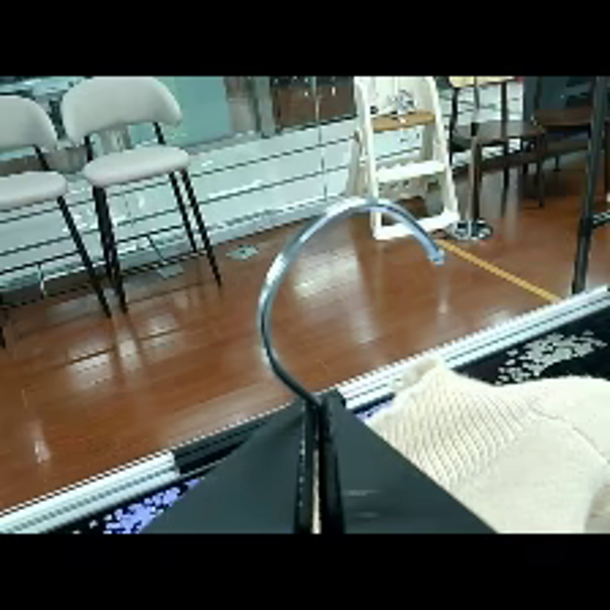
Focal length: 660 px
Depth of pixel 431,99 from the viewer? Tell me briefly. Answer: Looks like 3.11 m.
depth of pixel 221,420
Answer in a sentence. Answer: It's roughly 2.01 m from the lens.
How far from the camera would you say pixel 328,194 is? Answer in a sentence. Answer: I'd say 3.59 m.
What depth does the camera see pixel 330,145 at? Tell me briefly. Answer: Estimated at 3.59 m.
